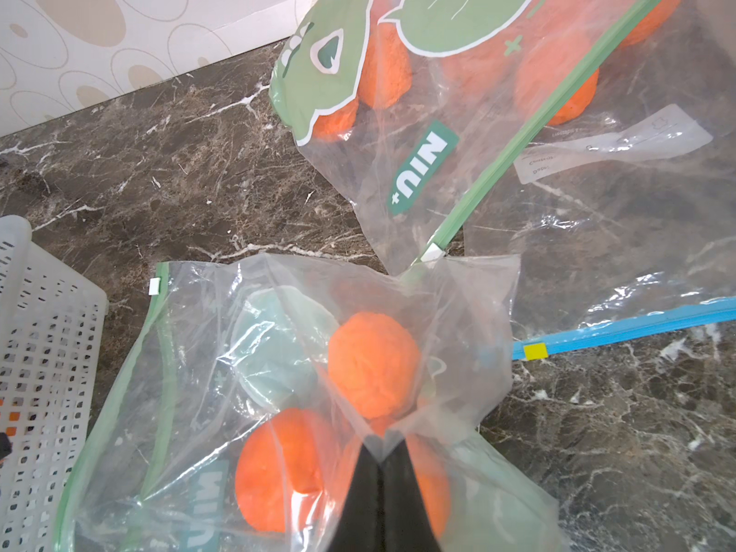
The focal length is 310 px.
> Roughly how far is the point at column 20, row 275 from the point at column 263, row 182 in the actual scene?
[a] 114 millimetres
[b] 223 millimetres
[c] 59 millimetres
b
> Is the point at column 20, row 275 or the point at column 47, row 151 the nearer one?
[a] the point at column 20, row 275
[b] the point at column 47, row 151
a
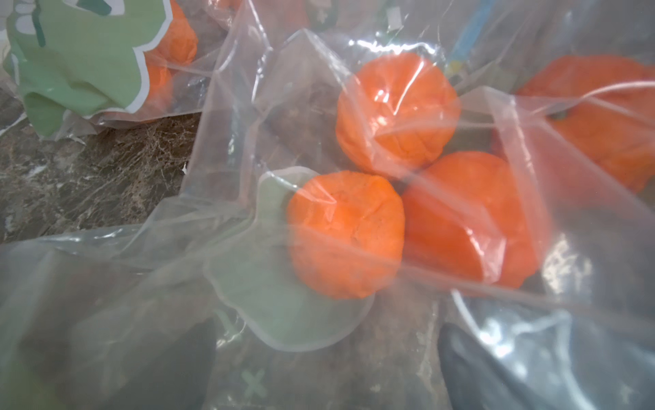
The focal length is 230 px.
> Roughly how far is the point at column 152, row 161 from the point at column 68, row 84 in the actual scene?
[a] 30 millimetres
[b] 143 millimetres
[c] 66 millimetres
c
